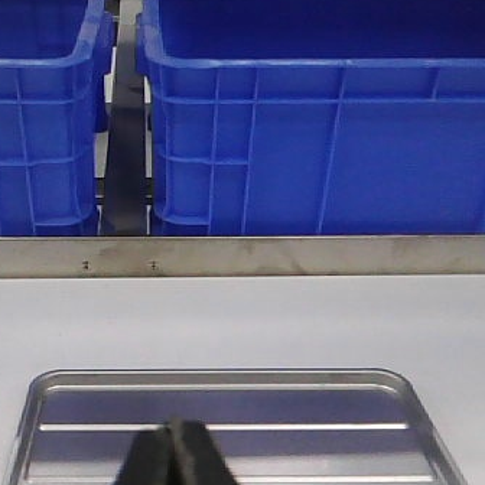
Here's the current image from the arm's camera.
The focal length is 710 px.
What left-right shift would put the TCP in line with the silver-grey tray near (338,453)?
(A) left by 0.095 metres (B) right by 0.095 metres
(B)
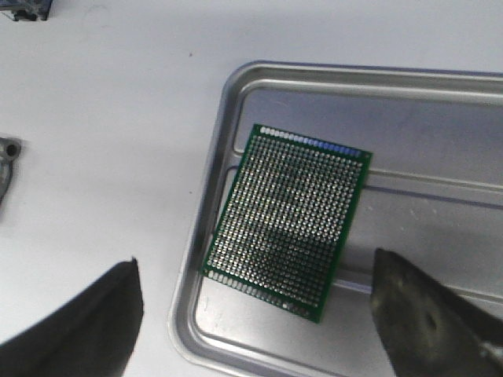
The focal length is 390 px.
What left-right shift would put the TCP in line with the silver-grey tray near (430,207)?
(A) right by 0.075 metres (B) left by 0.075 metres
(A)
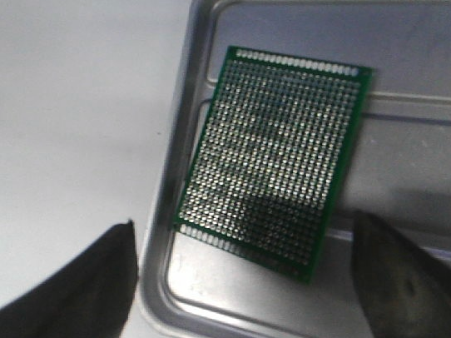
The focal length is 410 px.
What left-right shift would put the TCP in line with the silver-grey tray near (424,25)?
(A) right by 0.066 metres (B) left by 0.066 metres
(A)
